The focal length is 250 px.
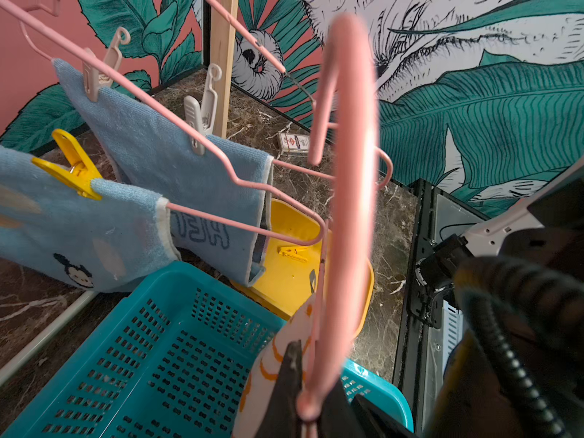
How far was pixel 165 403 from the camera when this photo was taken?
1.045ft

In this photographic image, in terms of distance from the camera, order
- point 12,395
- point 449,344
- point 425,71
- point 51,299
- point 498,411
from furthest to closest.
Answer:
point 425,71 > point 449,344 > point 51,299 > point 12,395 > point 498,411

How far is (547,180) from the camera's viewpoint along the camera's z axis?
580mm

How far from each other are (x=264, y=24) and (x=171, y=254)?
636mm

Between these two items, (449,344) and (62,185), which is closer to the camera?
(62,185)

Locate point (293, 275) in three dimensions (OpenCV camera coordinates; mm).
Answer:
(3, 95, 446)

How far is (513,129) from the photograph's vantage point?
54.5cm

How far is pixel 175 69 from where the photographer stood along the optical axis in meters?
0.669

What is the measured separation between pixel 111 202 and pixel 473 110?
2.332 feet

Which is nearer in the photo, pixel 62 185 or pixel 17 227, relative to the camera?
pixel 62 185

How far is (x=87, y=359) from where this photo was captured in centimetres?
23.9

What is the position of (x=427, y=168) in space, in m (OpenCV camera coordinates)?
(0.394, -0.137, 0.691)

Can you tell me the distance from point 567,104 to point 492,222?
370 mm

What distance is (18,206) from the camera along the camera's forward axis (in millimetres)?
210

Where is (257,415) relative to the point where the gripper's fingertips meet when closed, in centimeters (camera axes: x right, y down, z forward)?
(-2.1, 4.1, 2.5)

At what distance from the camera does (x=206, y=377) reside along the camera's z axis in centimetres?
33.8

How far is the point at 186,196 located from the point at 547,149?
77.5 cm

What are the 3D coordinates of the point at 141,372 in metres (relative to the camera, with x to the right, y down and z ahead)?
(-0.188, 0.180, 0.320)

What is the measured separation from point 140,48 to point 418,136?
703mm

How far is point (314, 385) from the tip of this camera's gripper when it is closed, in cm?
3.1

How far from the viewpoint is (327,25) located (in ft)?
1.898

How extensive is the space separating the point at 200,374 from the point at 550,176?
84.9cm

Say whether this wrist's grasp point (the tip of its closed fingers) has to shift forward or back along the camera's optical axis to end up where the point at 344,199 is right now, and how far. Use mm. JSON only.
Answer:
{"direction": "back", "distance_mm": 51}

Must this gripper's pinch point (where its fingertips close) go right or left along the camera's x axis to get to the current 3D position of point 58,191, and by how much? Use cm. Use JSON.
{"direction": "left", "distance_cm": 18.2}

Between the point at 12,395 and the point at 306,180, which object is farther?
the point at 306,180

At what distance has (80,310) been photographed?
1.132 ft

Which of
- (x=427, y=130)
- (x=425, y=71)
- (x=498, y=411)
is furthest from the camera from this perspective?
(x=427, y=130)
